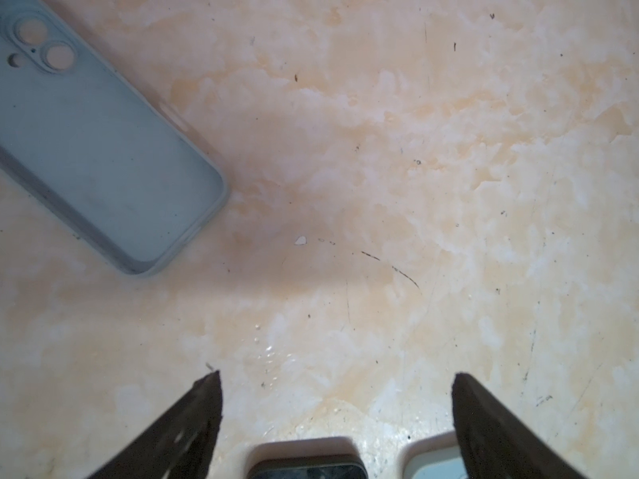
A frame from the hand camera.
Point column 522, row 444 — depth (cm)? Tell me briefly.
Somewhere near 6.1 cm.

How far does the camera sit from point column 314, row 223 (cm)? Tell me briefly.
The camera is 17.6 cm from point column 314, row 223.

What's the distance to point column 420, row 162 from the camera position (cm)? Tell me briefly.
Point column 420, row 162 sits about 19.1 cm away.

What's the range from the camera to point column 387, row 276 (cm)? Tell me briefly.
I'd estimate 18.1 cm.

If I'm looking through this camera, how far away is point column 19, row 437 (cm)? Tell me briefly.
It's about 14.7 cm away.

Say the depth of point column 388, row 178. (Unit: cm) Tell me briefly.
Roughly 18.6 cm.

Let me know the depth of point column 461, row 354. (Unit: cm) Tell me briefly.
That's 18.4 cm.

